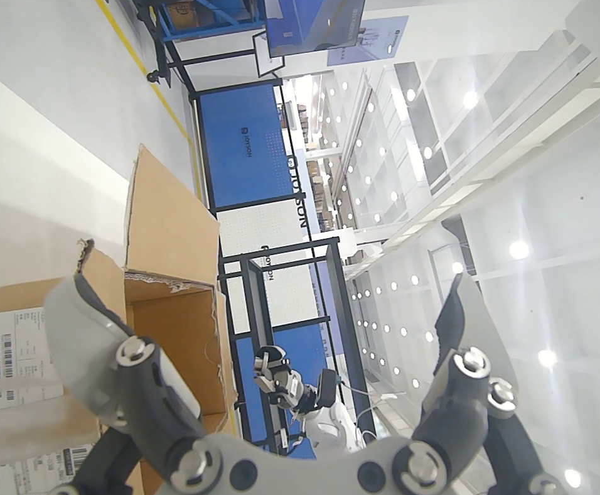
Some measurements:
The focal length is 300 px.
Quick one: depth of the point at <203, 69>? Roughly 3.51 m
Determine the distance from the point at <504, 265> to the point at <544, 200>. Roughly 1.04 m
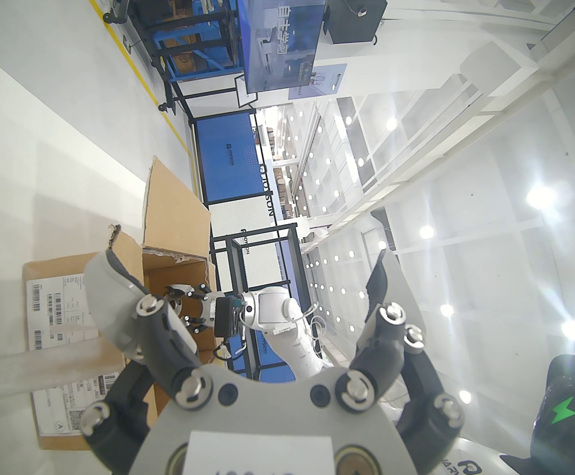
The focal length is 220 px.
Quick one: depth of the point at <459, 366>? Roughly 4.17 m
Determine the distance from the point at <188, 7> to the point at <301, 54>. Roughly 1.38 m
